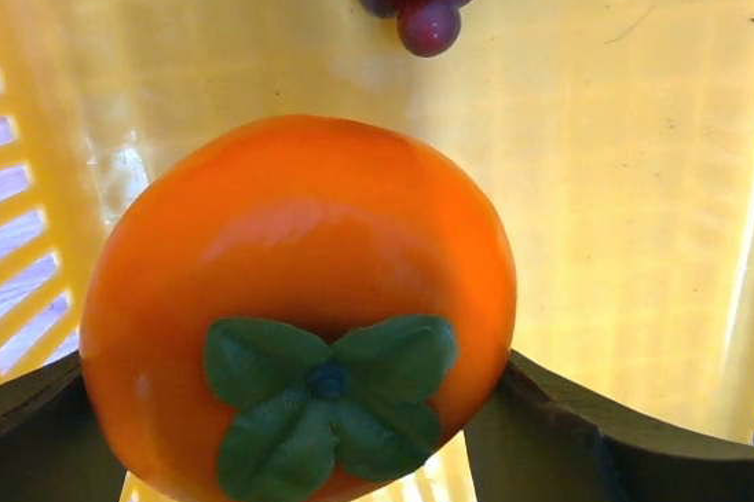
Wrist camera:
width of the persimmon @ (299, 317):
8.2 cm.
